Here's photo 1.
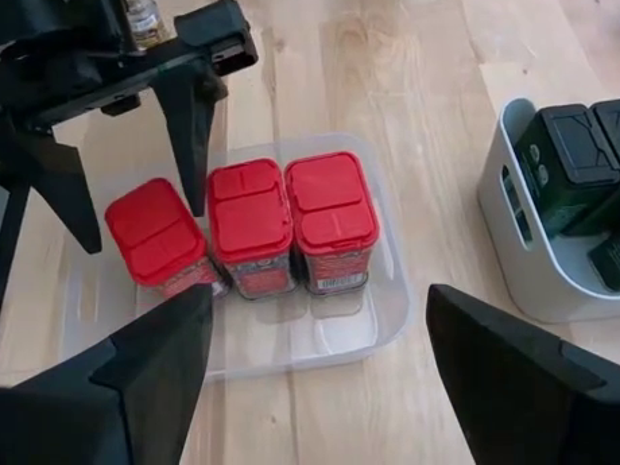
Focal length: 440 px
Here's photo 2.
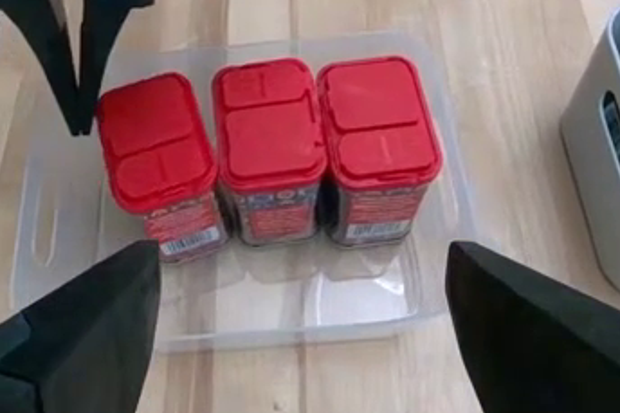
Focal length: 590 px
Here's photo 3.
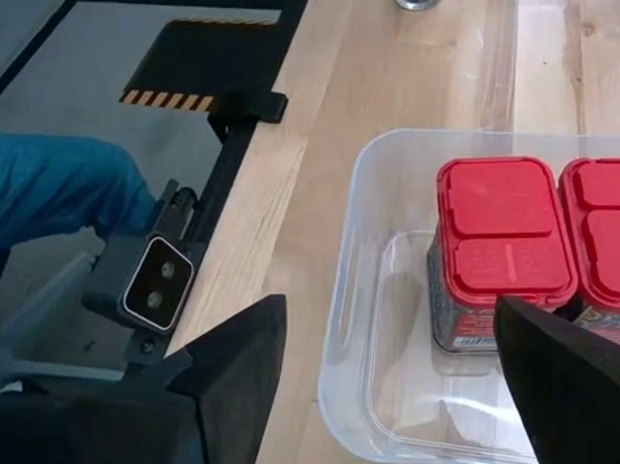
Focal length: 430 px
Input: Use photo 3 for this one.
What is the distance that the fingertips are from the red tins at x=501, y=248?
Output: 6.7 cm.
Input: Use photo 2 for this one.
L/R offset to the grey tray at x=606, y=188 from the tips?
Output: Right: 16.7 cm.
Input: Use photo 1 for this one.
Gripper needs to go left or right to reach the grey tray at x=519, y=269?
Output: Right.
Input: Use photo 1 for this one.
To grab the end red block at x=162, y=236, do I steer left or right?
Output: Left.
